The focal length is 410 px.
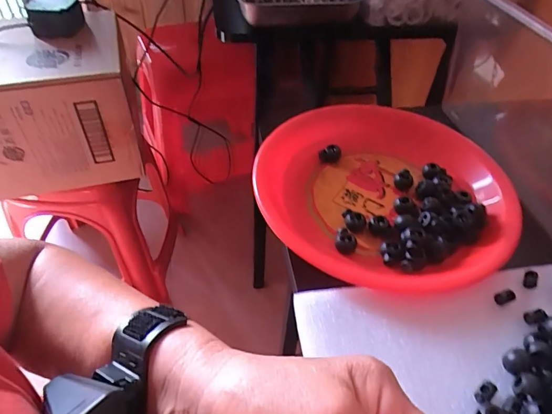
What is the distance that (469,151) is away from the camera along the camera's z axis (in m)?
0.395

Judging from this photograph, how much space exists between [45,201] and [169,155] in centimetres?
41.0

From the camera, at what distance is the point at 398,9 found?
663 millimetres

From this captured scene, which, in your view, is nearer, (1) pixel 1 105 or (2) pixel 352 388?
(2) pixel 352 388

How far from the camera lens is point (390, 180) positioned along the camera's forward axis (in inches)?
15.60

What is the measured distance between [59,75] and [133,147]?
178mm

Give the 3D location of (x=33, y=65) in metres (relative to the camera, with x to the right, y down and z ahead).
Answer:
(-0.375, -0.218, 0.632)

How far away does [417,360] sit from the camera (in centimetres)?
27.3

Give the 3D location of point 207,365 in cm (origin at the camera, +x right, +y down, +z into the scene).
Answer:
(-3.5, 8.0, 20.6)

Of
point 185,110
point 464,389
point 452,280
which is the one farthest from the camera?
point 185,110

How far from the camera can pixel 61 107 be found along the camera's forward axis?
25.52 inches

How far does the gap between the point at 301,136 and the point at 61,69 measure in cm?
44.8

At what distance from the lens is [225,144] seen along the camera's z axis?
1.093 m

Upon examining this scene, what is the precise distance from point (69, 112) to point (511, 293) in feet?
2.154

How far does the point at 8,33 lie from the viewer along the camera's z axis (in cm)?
69.6

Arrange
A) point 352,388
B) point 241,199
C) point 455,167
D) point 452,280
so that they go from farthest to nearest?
point 241,199, point 455,167, point 452,280, point 352,388

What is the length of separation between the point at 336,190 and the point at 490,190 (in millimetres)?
128

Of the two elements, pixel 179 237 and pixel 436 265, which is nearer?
pixel 436 265

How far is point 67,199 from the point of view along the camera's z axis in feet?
2.609

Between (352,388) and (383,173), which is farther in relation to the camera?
(383,173)

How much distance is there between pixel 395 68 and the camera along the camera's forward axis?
0.877m

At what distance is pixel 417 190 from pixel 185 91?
71.8cm

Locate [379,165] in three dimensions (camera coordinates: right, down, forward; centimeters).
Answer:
(10.6, -4.3, 41.6)
